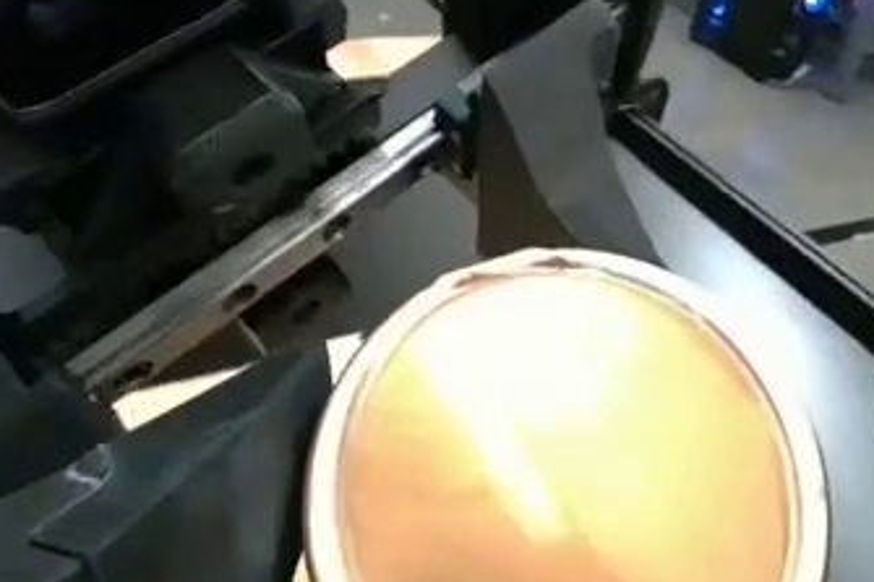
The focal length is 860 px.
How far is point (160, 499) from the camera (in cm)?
6.7
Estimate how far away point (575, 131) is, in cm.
13.9
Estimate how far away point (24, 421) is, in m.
0.105
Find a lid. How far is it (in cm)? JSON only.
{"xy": [570, 494], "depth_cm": 9.7}
